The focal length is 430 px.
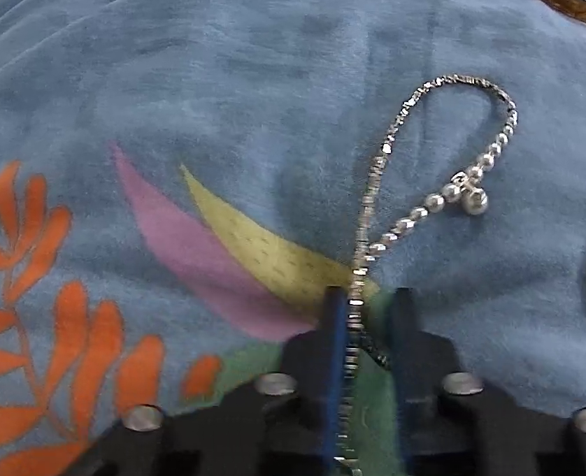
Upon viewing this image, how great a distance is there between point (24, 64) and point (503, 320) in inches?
8.27

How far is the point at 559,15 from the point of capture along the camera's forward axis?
0.496 feet

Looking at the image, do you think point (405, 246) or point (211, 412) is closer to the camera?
point (211, 412)

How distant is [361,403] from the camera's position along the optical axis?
104 mm

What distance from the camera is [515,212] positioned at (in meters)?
0.119

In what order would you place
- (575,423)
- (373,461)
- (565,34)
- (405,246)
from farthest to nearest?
1. (565,34)
2. (405,246)
3. (373,461)
4. (575,423)

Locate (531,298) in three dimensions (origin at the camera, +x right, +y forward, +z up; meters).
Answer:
(0.067, 0.109, -0.019)

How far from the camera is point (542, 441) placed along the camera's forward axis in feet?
0.200

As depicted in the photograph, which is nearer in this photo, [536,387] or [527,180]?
[536,387]

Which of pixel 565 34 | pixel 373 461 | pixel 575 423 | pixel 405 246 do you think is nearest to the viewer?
pixel 575 423

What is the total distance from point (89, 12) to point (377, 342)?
0.182 m

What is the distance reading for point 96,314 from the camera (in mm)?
116

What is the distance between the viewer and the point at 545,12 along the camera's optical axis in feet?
0.497

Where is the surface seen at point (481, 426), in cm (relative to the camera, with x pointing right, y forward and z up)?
(3.1, 6.5, -3.4)

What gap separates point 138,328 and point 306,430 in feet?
0.200

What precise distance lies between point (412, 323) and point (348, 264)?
26 mm

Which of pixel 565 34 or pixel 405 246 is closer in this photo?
pixel 405 246

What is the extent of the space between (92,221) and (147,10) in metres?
0.096

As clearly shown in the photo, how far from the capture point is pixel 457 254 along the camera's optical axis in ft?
0.379

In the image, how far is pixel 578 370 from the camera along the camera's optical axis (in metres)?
0.100

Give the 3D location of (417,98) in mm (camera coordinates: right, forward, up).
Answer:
(41, 135, 47)

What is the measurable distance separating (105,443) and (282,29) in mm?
145

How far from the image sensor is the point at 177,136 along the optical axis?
0.134 m
